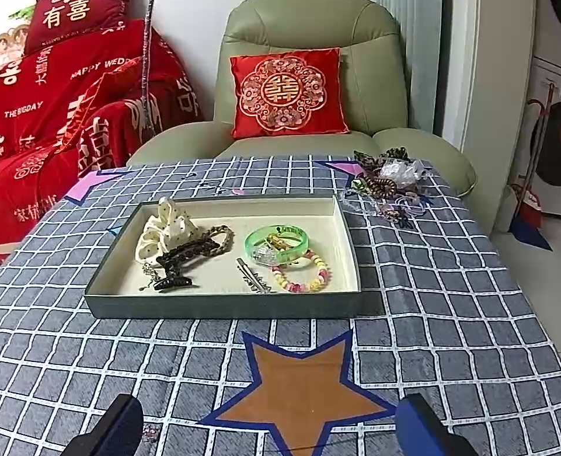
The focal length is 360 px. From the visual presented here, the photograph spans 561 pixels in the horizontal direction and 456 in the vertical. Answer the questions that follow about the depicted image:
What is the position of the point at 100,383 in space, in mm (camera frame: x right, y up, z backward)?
(-169, -138, -281)

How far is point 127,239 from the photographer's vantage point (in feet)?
1.508

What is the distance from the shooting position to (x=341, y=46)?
4.367 ft

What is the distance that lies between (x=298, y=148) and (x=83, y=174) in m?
0.731

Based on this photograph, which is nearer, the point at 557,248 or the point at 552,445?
the point at 552,445

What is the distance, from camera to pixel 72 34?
4.792 feet

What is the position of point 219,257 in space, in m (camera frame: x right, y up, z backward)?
(-0.075, -0.036, -0.436)

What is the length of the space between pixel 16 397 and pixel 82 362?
3.39 inches

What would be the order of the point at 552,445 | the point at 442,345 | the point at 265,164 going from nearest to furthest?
the point at 552,445
the point at 442,345
the point at 265,164

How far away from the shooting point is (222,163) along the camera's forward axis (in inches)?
28.46

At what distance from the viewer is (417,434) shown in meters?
0.089

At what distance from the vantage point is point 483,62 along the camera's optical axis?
3.545 ft

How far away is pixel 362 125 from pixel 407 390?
3.903 feet

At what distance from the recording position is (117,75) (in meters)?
1.145

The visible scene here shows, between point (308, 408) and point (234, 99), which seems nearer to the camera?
point (308, 408)

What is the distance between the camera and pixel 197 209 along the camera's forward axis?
0.519 metres

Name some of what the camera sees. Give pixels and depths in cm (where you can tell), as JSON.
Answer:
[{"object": "cream scrunchie", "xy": [166, 228], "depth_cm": 43.8}, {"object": "green bangle", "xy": [277, 240]}, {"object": "beaded bracelet", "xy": [303, 275]}, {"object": "tray", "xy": [219, 308], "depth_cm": 34.3}]

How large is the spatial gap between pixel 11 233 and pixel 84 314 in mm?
1261
